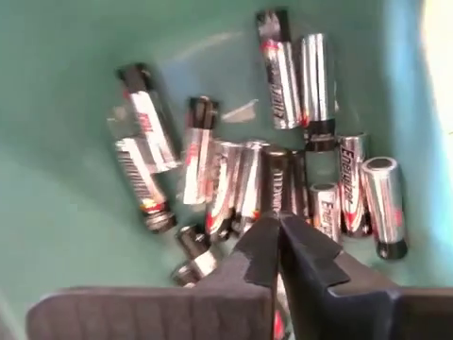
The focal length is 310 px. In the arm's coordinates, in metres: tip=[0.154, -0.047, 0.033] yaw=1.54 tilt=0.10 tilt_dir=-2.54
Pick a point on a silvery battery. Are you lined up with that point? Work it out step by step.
Silvery battery: at (323, 192)
Spot straight below the gripper: (279, 196)
Gap right in the image ≈ 0.020 m
Gap up in the image ≈ 0.002 m
Image right, in the arm's axes = (cos(yaw), sin(yaw)) = (cos(1.54), sin(1.54)) = (0.031, 1.000)
Image up, in the arm's axes = (-sin(yaw), cos(yaw)) = (-1.000, 0.031)
Move = gap right × image right + gap up × image up = 0.020 × (0.031, 1.000) + 0.002 × (-1.000, 0.031) = (-0.001, 0.020) m
Target = tip + move = (0.154, -0.047) + (-0.001, 0.020) = (0.153, -0.027) m
Length of the move = √((-0.001)² + 0.020²) = 0.02002 m
Lined up (within 0.02 m)? 0.02002 ≥ 0.02, so no
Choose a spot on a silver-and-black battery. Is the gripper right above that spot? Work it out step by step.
Silver-and-black battery: at (271, 19)
Spot straight below the gripper: (279, 196)
Gap right in the image ≈ -0.004 m
Gap up in the image ≈ 0.075 m
Image right, in the arm's axes = (cos(yaw), sin(yaw)) = (cos(1.54), sin(1.54)) = (0.031, 1.000)
Image up, in the arm's axes = (-sin(yaw), cos(yaw)) = (-1.000, 0.031)
Move = gap right × image right + gap up × image up = -0.004 × (0.031, 1.000) + 0.075 × (-1.000, 0.031) = (-0.075, -0.002) m
Target = tip + move = (0.154, -0.047) + (-0.075, -0.002) = (0.079, -0.049) m
Length of the move = √((-0.075)² + (-0.002)²) = 0.075 m
Lined up (within 0.02 m)? 0.075 ≥ 0.02, so no
